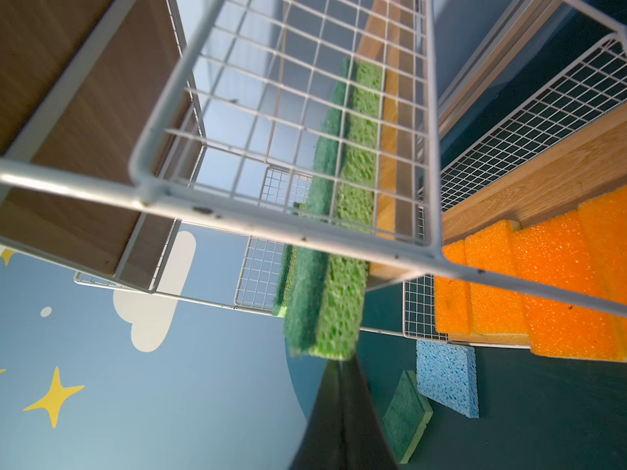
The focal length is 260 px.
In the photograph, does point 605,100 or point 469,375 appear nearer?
point 605,100

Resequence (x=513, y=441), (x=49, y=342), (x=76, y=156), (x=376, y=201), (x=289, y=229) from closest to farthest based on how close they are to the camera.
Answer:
(x=289, y=229) < (x=376, y=201) < (x=76, y=156) < (x=513, y=441) < (x=49, y=342)

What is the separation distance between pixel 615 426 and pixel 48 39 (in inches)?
17.01

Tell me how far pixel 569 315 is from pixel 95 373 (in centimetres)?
92.0

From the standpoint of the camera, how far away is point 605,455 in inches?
7.91

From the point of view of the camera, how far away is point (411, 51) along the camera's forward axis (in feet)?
0.34

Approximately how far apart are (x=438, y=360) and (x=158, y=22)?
1.595ft

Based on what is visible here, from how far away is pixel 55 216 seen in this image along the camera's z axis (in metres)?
0.16

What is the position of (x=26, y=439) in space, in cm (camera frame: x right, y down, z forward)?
(-60.5, 40.5, 63.8)

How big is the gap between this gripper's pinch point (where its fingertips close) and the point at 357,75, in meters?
0.12

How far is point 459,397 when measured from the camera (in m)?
0.34

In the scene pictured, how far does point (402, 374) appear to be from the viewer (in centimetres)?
47.0

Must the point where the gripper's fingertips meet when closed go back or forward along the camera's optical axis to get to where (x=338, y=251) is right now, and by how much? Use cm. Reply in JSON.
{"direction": "back", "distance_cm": 3.0}

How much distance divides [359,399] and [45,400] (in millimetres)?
902

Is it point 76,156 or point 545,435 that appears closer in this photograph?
point 76,156

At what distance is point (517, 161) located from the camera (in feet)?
1.02

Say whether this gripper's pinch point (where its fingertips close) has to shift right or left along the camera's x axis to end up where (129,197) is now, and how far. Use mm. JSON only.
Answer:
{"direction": "left", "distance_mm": 47}

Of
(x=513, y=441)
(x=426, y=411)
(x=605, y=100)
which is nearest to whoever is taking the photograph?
(x=605, y=100)

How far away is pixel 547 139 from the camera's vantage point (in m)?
0.27

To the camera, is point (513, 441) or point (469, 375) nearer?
point (513, 441)

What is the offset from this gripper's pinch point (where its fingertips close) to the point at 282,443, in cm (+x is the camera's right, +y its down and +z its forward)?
(-8.4, 46.1, 62.9)

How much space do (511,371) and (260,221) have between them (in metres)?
0.36

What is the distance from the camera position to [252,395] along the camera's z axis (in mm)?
750

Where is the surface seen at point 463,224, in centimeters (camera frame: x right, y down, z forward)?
(23.2, -1.7, 38.9)

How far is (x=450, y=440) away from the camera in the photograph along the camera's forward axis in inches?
14.20

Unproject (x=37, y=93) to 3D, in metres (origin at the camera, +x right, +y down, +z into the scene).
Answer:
(-0.126, -0.061, 0.129)

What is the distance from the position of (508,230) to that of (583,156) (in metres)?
0.09
